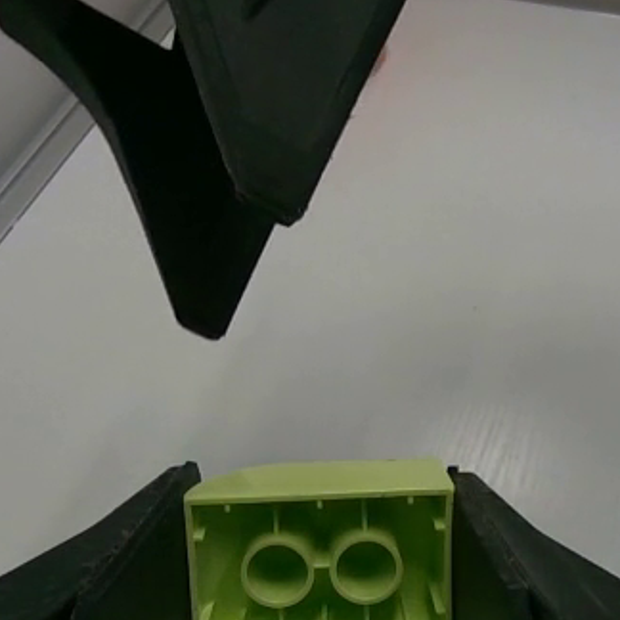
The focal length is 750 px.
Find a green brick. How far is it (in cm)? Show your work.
Pixel: (318, 559)
Edges: (189, 564), (448, 553)
Size in the image = sqrt((448 - 189)**2 + (564 - 553)**2) = 259 px
Physical size ~ 4.5 cm
Depth = focal length * physical size / size in the image = 750 * 4.5 / 259 = 13.0 cm
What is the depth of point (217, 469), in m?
0.447
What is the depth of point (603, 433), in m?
0.446
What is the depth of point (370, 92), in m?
0.626
